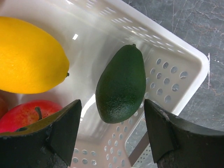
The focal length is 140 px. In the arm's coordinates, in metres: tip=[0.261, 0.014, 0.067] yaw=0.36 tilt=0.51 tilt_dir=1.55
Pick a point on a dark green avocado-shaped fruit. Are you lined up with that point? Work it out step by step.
Dark green avocado-shaped fruit: pixel (120, 85)
Spot straight below the gripper: (112, 101)
Offset right in the image ≈ 0.010 m
Offset up in the image ≈ 0.017 m
Image right, in the arm's axes = (cos(yaw), sin(yaw)) = (cos(0.36), sin(0.36)) = (0.936, 0.352)
Image up, in the arm's axes = (-sin(yaw), cos(yaw)) = (-0.352, 0.936)
Move = offset right × image right + offset up × image up = 0.010 × (0.936, 0.352) + 0.017 × (-0.352, 0.936) = (0.003, 0.019) m
Goal = tip + move = (0.261, 0.014) + (0.003, 0.019) = (0.264, 0.033) m
Length of the move = √(0.003² + 0.019²) = 0.019 m
Lined up (within 0.02 m)? 0.019 < 0.02, so yes
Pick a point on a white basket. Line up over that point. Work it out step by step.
White basket: pixel (182, 59)
Spot straight below the gripper: (112, 101)
Offset right in the image ≈ 0.073 m
Offset up in the image ≈ 0.043 m
Image right, in the arm's axes = (cos(yaw), sin(yaw)) = (cos(0.36), sin(0.36)) = (0.936, 0.352)
Image up, in the arm's axes = (-sin(yaw), cos(yaw)) = (-0.352, 0.936)
Move = offset right × image right + offset up × image up = 0.073 × (0.936, 0.352) + 0.043 × (-0.352, 0.936) = (0.053, 0.066) m
Goal = tip + move = (0.261, 0.014) + (0.053, 0.066) = (0.314, 0.080) m
Length of the move = √(0.053² + 0.066²) = 0.085 m
Lined up before the move (within 0.02 m)? 0.085 ≥ 0.02, so no
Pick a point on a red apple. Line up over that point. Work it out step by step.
Red apple: pixel (24, 115)
Spot straight below the gripper: (112, 101)
Offset right in the image ≈ -0.092 m
Offset up in the image ≈ -0.009 m
Image right, in the arm's axes = (cos(yaw), sin(yaw)) = (cos(0.36), sin(0.36)) = (0.936, 0.352)
Image up, in the arm's axes = (-sin(yaw), cos(yaw)) = (-0.352, 0.936)
Move = offset right × image right + offset up × image up = -0.092 × (0.936, 0.352) + (-0.009) × (-0.352, 0.936) = (-0.083, -0.041) m
Goal = tip + move = (0.261, 0.014) + (-0.083, -0.041) = (0.178, -0.027) m
Length of the move = √((-0.083)² + (-0.041)²) = 0.093 m
Lined up before the move (within 0.02 m)? 0.093 ≥ 0.02, so no
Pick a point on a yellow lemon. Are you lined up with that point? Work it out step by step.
Yellow lemon: pixel (29, 57)
Spot straight below the gripper: (112, 101)
Offset right in the image ≈ -0.069 m
Offset up in the image ≈ 0.053 m
Image right, in the arm's axes = (cos(yaw), sin(yaw)) = (cos(0.36), sin(0.36)) = (0.936, 0.352)
Image up, in the arm's axes = (-sin(yaw), cos(yaw)) = (-0.352, 0.936)
Move = offset right × image right + offset up × image up = -0.069 × (0.936, 0.352) + 0.053 × (-0.352, 0.936) = (-0.083, 0.025) m
Goal = tip + move = (0.261, 0.014) + (-0.083, 0.025) = (0.178, 0.039) m
Length of the move = √((-0.083)² + 0.025²) = 0.087 m
Lined up (within 0.02 m)? 0.087 ≥ 0.02, so no
